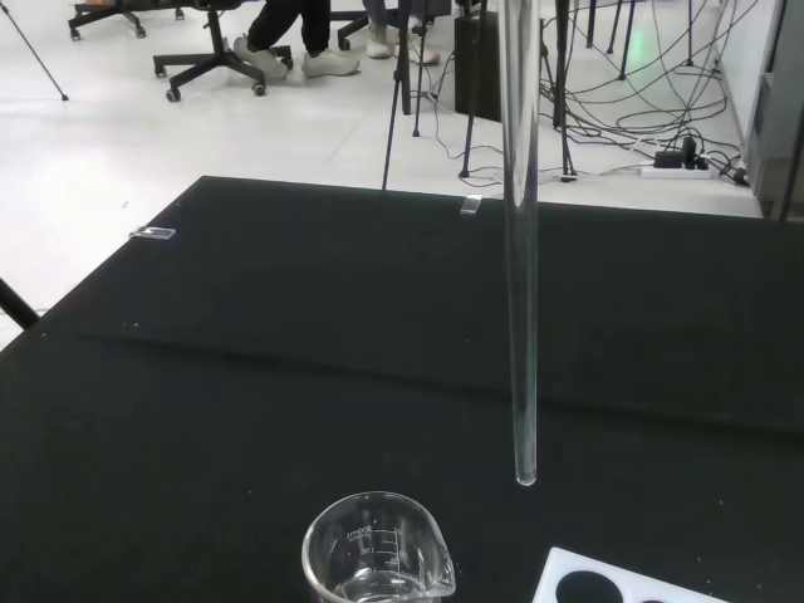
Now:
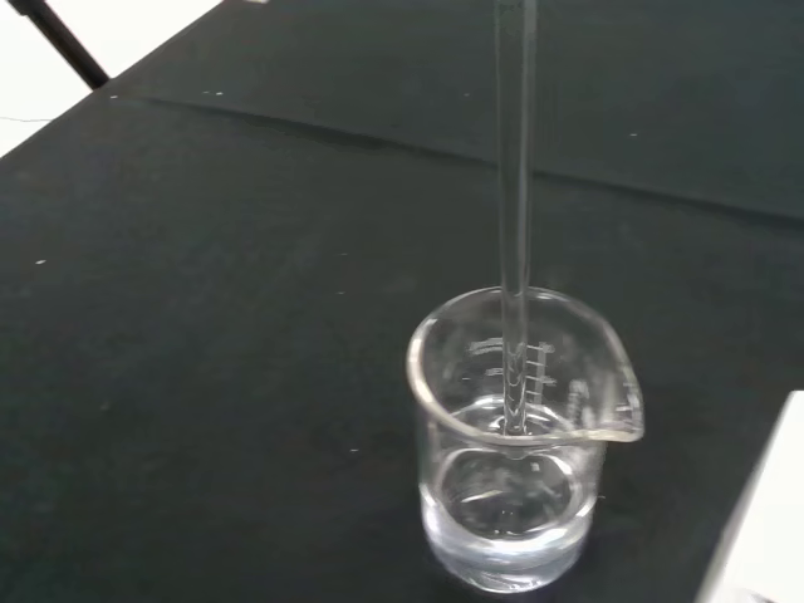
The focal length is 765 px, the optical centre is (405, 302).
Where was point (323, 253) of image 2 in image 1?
[233, 460]
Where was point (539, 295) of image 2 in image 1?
[385, 496]
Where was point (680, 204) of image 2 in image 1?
[501, 394]
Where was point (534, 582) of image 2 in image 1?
out of view
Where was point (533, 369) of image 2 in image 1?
[392, 547]
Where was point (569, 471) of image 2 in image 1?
out of view
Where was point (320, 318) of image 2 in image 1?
[234, 516]
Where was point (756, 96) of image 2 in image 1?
[554, 301]
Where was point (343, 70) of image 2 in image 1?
[239, 297]
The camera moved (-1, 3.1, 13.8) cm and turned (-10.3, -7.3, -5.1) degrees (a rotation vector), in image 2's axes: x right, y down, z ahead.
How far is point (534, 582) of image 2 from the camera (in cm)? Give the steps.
Same point in image 1: out of view, so can't triangulate
Depth by eye: about 27.9 cm
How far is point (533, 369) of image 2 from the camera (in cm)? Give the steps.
Same point in image 1: (392, 547)
Lens distortion: small
Without the rotation = (392, 547) rotated by (10.3, 7.3, 5.1) degrees = (473, 405)
Shift in x = 473 - 533 = -60 px
Pixels from centre = 473 - 405 = 68 px
Depth = (focal length * move right - pixels from centre * move ahead) / shift = (765 * (-1) - 68 * 13.8) / (-60) = (-765 - 938.4) / (-60) = -1703.4 / (-60) = 28.4 cm
